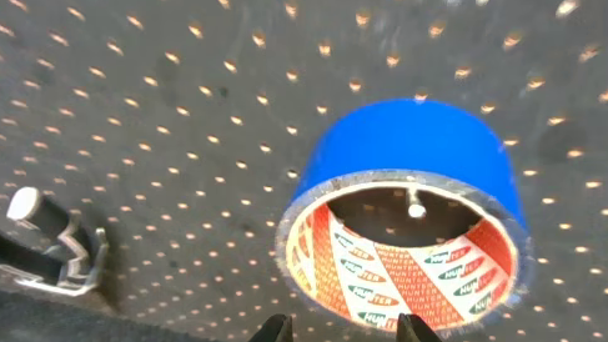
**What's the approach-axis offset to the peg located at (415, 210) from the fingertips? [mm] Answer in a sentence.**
The forward distance from the fingertips along the approach axis to the peg located at (415, 210) is 88 mm.

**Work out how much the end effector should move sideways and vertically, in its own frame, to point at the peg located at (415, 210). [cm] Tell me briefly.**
It's 3.0 cm right and 2.0 cm down.

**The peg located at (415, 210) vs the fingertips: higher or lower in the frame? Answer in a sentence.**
In the frame, the peg located at (415, 210) appears higher than the fingertips.

